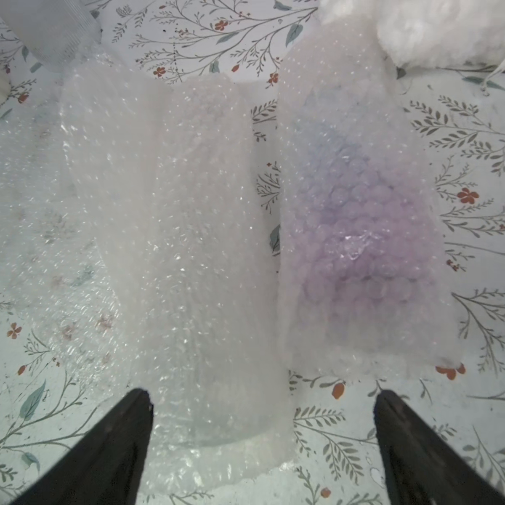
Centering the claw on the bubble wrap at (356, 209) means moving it 47 mm to the right and 39 mm up.
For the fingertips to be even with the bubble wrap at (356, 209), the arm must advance 75 mm.
